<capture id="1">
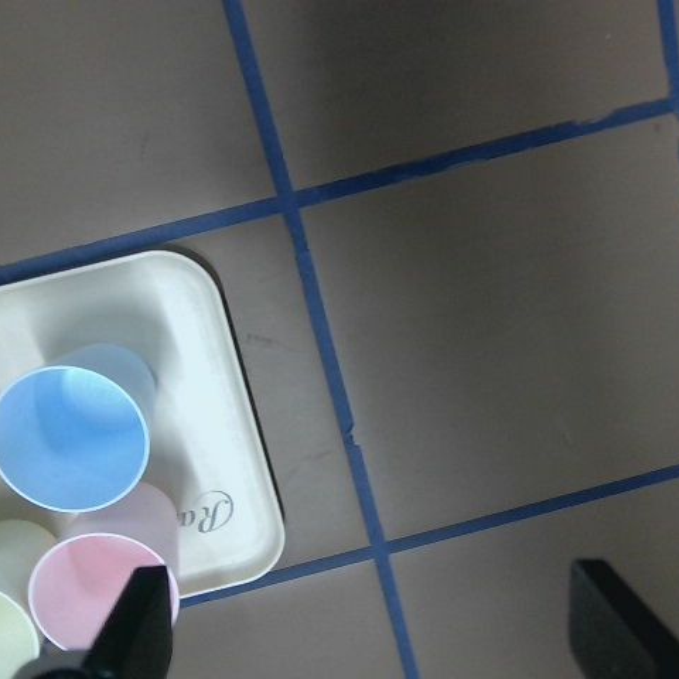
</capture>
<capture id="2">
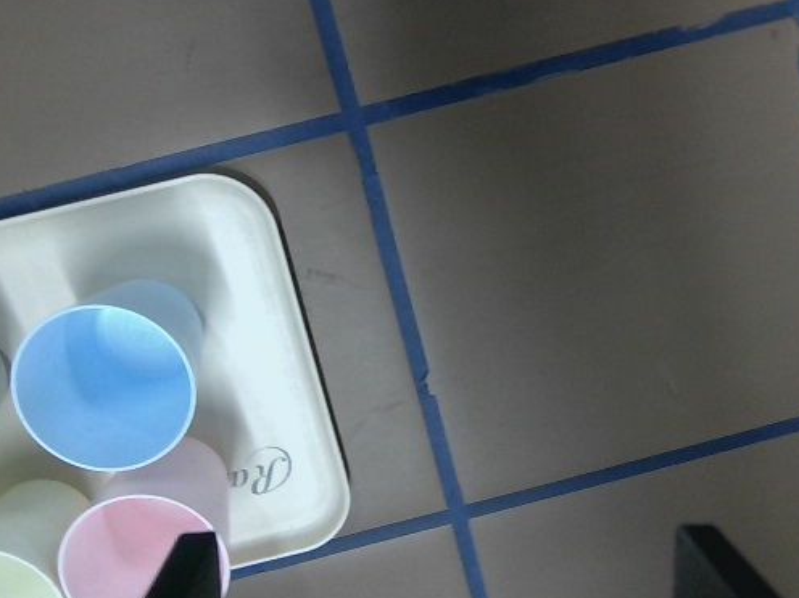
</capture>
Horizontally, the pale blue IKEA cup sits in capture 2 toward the left.
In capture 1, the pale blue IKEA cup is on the left.
